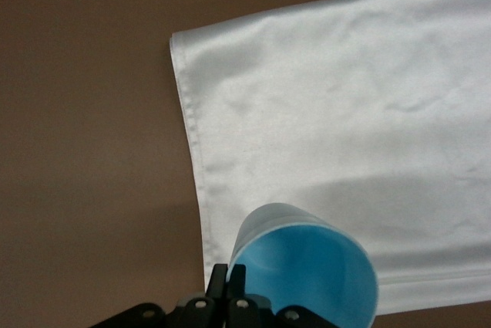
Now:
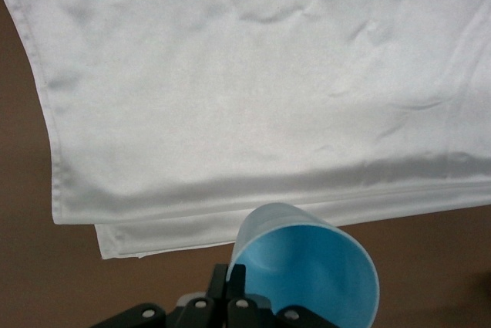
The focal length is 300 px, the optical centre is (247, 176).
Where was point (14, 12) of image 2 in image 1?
[185, 109]
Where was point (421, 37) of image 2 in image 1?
out of view
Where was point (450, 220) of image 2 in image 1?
out of view
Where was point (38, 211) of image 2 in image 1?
[183, 285]
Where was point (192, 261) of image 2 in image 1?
out of view
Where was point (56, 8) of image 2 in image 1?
[220, 103]
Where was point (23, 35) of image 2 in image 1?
[189, 127]
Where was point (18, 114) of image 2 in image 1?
[174, 195]
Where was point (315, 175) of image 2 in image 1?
[457, 249]
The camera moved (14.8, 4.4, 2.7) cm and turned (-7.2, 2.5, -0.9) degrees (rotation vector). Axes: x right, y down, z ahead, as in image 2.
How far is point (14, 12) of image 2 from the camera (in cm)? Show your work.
Same point in image 1: (185, 109)
Lens distortion: small
With the camera's turn undone = (185, 109) rotated by (7.2, -2.5, 0.9) degrees = (170, 66)
Parallax in x = 170 - 14 = 156 px
Pixels from centre = 170 - 247 = -77 px
Depth = (focal length · move right - pixels from centre · move ahead) / parallax = (300 · 14.8 - (-77) · 2.7) / 156 = (4440 - (-207.9)) / 156 = 4647.9 / 156 = 29.8 cm
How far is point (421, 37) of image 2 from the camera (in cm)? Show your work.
Same point in image 1: out of view, so can't triangulate
Depth by eye ≈ 30.3 cm
